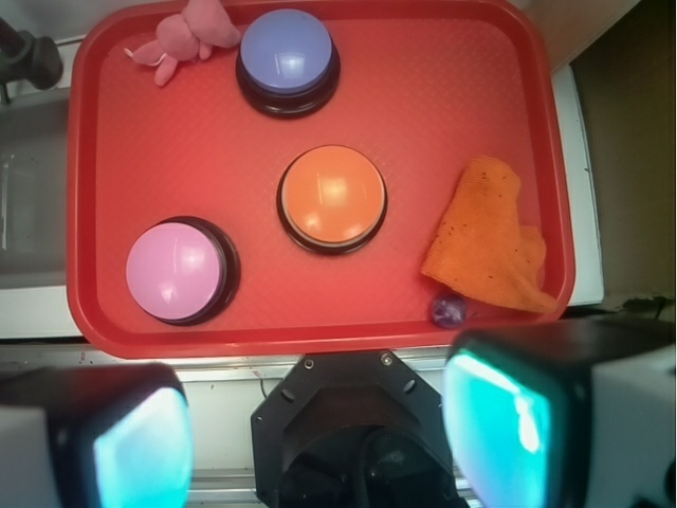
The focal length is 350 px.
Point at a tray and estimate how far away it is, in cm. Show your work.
Location: (332, 293)
Edges: (69, 182), (562, 168)
Size in pixels = √((562 − 69)² + (182 − 168)²) = 493 px
Actual size ≈ 40.3 cm
Depth = focal length × actual size / size in pixels = 350 × 40.3 / 493 = 28.6 cm
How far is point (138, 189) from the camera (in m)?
0.28
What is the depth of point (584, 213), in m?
0.29
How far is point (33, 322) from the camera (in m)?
0.28
